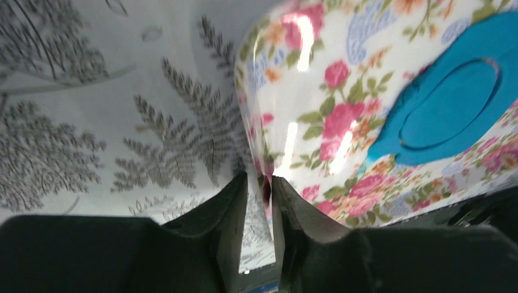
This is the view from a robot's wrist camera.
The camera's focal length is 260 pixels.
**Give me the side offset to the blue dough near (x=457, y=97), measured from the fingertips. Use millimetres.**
122 millimetres to the right

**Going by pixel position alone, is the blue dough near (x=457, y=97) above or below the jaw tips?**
above

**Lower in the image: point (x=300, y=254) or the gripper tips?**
point (x=300, y=254)

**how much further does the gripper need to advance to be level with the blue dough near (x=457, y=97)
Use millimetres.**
44 millimetres

